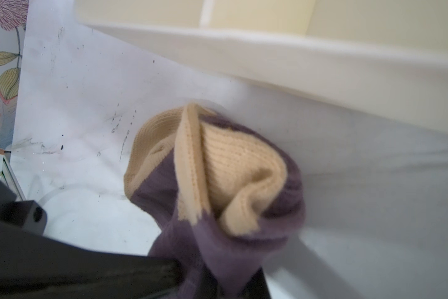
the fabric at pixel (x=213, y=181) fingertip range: 4.6 centimeters
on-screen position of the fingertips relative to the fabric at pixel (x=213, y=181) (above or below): below
